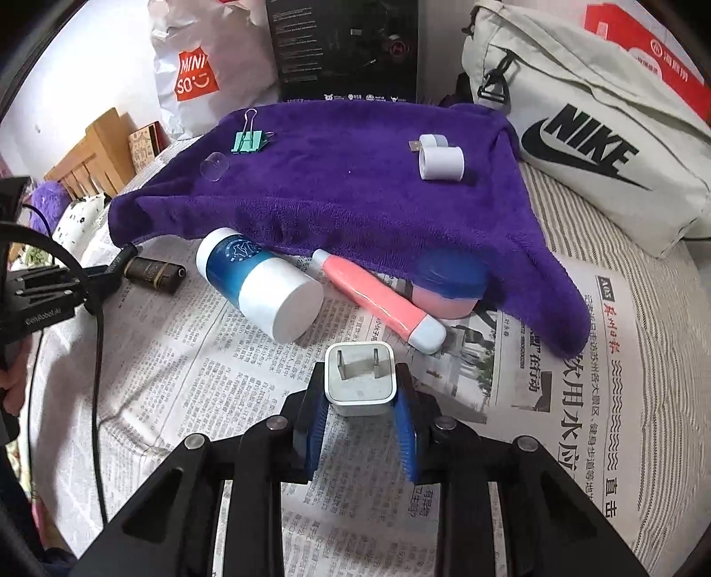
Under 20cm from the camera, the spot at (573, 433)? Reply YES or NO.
YES
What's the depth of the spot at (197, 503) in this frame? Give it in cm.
~4.2cm
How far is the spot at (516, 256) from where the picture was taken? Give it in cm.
~11.6cm
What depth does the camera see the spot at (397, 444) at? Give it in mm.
~109mm
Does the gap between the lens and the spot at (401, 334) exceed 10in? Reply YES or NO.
NO
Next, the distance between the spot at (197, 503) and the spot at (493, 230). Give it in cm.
~20.3cm
